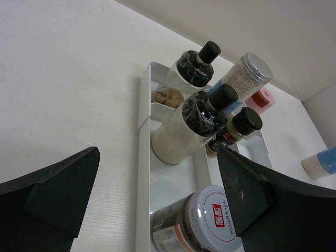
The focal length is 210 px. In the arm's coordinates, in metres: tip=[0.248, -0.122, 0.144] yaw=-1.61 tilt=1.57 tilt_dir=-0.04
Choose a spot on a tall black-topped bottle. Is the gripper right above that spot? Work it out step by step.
Tall black-topped bottle: pixel (197, 65)
Spot straight below the gripper: (103, 206)
Error right in the image ≈ 0.070 m
Error up in the image ≈ 0.180 m
Image right, in the arm's axes = (cos(yaw), sin(yaw)) = (cos(-1.61), sin(-1.61)) = (-0.039, -0.999)
Image up, in the arm's axes = (-sin(yaw), cos(yaw)) = (0.999, -0.039)
Move = error right · image right + error up · image up = 0.070 · (-0.039, -0.999) + 0.180 · (0.999, -0.039) = (0.177, -0.077) m
New position = tip + move = (0.248, -0.122) + (0.177, -0.077) = (0.425, -0.199) m
Distance to move = √(0.177² + (-0.077)²) = 0.193 m
Lined up (within 0.02 m)? 0.193 ≥ 0.02, so no
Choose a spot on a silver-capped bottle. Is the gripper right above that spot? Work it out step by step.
Silver-capped bottle: pixel (247, 73)
Spot straight below the gripper: (103, 206)
Error right in the image ≈ 0.148 m
Error up in the image ≈ 0.183 m
Image right, in the arm's axes = (cos(yaw), sin(yaw)) = (cos(-1.61), sin(-1.61)) = (-0.039, -0.999)
Image up, in the arm's axes = (-sin(yaw), cos(yaw)) = (0.999, -0.039)
Move = error right · image right + error up · image up = 0.148 · (-0.039, -0.999) + 0.183 · (0.999, -0.039) = (0.177, -0.155) m
New position = tip + move = (0.248, -0.122) + (0.177, -0.155) = (0.425, -0.277) m
Distance to move = √(0.177² + (-0.155)²) = 0.235 m
Lined up (within 0.02 m)? 0.235 ≥ 0.02, so no
